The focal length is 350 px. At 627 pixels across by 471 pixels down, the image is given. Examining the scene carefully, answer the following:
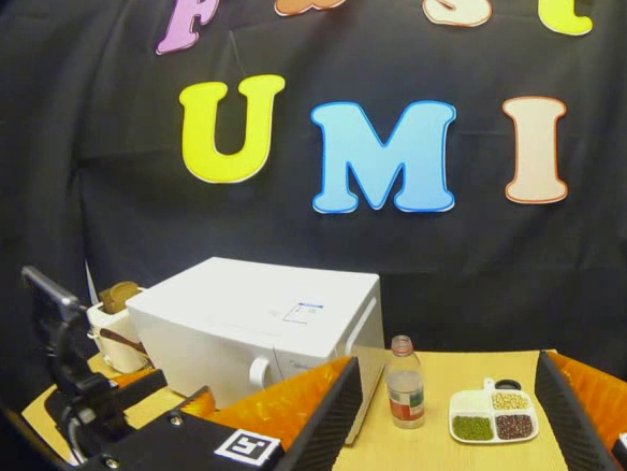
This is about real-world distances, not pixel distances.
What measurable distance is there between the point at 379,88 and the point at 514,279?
62.0 cm

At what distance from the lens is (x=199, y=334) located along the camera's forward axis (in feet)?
1.552

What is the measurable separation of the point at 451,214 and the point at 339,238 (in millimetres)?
276

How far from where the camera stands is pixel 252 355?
0.436 m

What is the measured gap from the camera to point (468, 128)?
0.696 meters

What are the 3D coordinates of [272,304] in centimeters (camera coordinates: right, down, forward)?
(-7.1, 12.2, 53.8)

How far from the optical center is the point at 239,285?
631 mm

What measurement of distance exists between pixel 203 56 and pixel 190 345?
0.827 m

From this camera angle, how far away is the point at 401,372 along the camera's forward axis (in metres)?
0.452

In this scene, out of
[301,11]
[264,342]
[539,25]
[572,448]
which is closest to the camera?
[572,448]

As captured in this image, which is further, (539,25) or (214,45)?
(214,45)

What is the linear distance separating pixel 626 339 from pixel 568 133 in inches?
26.78

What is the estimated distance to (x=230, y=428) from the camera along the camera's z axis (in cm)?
8.5

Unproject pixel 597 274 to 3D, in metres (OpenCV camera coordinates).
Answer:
(0.682, 0.126, 0.627)

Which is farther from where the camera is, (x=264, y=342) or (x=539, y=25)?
(x=539, y=25)

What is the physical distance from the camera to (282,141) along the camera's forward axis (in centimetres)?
82.5

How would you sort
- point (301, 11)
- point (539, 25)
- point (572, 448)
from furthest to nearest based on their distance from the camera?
point (301, 11) > point (539, 25) > point (572, 448)

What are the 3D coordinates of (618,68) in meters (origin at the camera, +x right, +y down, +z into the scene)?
(0.732, -0.508, 0.517)

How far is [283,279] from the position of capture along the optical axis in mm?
657

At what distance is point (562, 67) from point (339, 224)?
2.373ft

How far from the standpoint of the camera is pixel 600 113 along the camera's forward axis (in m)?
0.568

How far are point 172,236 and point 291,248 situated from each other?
388mm

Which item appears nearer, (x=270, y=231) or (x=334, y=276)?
(x=334, y=276)
